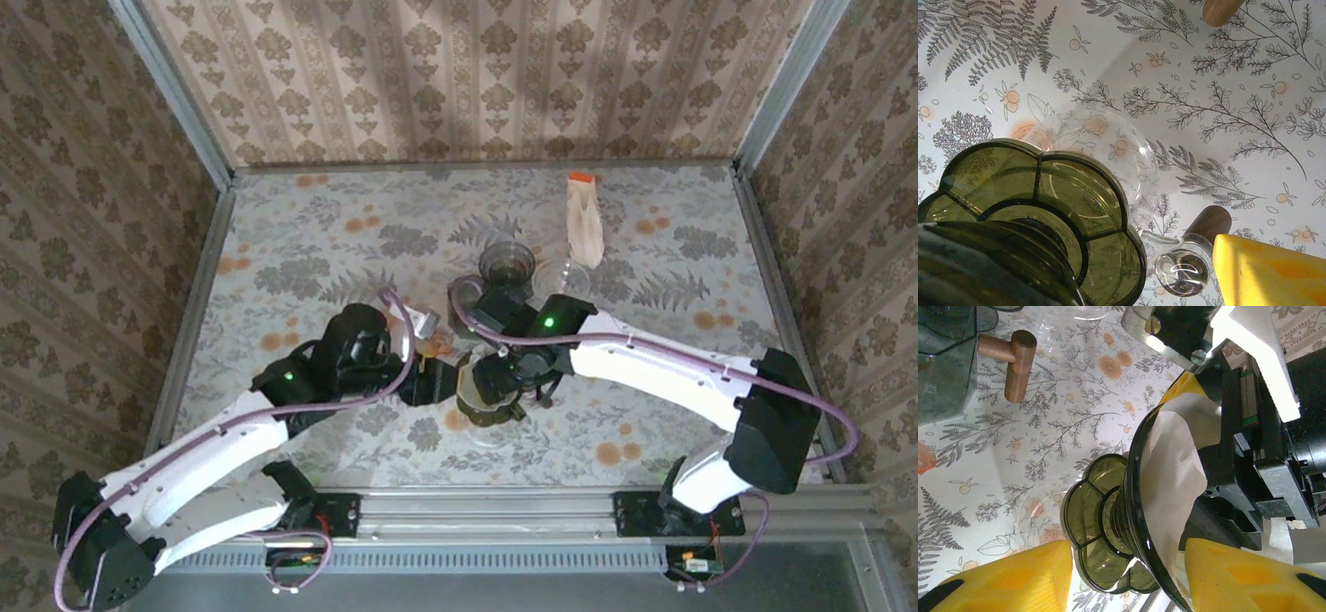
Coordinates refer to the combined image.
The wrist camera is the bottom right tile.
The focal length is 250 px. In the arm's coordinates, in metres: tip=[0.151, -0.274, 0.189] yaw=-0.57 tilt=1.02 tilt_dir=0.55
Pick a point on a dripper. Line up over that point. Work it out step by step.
Dripper: at (1102, 523)
Spot straight below the gripper: (1128, 550)
Gap right in the picture ≈ 0.023 m (measured in the arm's xy plane; from this camera angle, the point appears left of the landing spot)
Gap up in the picture ≈ 0.021 m
Picture right, in the arm's axes = (cos(yaw), sin(yaw)) = (cos(-0.57), sin(-0.57)) = (0.842, -0.540)
Picture up, in the arm's axes = (-sin(yaw), cos(yaw)) = (0.540, 0.842)
Move = gap right × picture right + gap up × picture up = 0.023 × (0.842, -0.540) + 0.021 × (0.540, 0.842) = (0.031, 0.005) m
Goal = tip + move = (0.151, -0.274) + (0.031, 0.005) = (0.182, -0.269) m
Distance to move = √(0.031² + 0.005²) = 0.031 m
Lined up before moving (within 0.02 m)? 0.031 ≥ 0.02, so no
